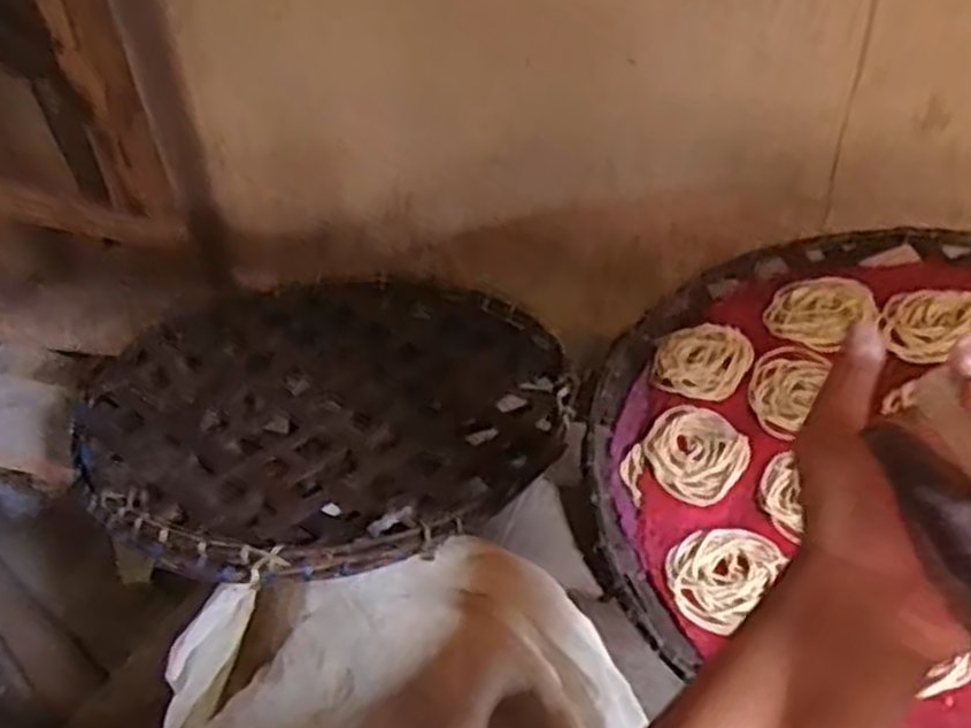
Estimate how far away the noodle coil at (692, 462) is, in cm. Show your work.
Endpoints: (622, 460), (750, 460)
Physical size ≈ 8.5 cm
Size in the image = 750 - 622 = 128 px
Focal length ≈ 920 px
Distance = focal length * physical size / size in the image = 920 * 8.5 / 128 = 61.1 cm
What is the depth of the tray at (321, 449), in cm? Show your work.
Endpoints: (72, 455), (567, 405)
Physical size ≈ 35.2 cm
Size in the image = sqrt((567 - 72)^2 + (455 - 405)^2) = 498 px
Distance = focal length * physical size / size in the image = 920 * 35.2 / 498 = 65.0 cm
